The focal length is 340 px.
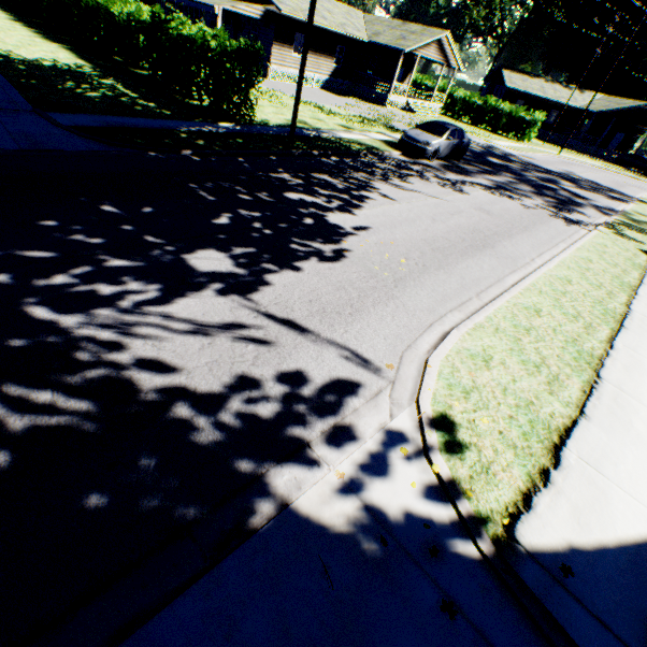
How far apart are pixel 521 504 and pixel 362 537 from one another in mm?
1841

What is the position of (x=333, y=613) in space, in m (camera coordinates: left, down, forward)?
(-0.08, 2.22, 2.69)

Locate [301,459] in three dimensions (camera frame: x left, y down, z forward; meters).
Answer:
(0.23, 1.41, 3.60)

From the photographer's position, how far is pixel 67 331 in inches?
162

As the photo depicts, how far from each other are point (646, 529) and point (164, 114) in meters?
16.3

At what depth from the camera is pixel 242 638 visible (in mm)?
2464

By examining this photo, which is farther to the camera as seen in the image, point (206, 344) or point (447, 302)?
point (447, 302)

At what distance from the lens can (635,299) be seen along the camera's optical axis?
357 inches

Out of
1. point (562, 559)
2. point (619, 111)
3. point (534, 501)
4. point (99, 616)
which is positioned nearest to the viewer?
point (99, 616)

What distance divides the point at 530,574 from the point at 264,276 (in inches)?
200

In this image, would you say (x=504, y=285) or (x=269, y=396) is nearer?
(x=269, y=396)

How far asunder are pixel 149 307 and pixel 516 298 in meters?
7.12

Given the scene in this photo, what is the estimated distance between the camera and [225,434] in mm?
3600

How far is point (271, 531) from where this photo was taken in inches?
119

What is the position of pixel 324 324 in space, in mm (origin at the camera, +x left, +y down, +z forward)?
(-7, 3, 5369)

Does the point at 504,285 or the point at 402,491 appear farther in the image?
the point at 504,285

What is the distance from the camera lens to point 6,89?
1054 cm

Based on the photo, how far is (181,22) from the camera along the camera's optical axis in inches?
560

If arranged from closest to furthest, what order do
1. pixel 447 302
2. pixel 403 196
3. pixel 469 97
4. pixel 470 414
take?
pixel 470 414 < pixel 447 302 < pixel 403 196 < pixel 469 97

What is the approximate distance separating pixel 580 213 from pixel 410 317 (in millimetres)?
15493

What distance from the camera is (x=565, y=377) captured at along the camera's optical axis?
5657 millimetres

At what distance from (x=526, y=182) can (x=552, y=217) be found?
619 centimetres

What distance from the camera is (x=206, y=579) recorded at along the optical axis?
8.76 ft
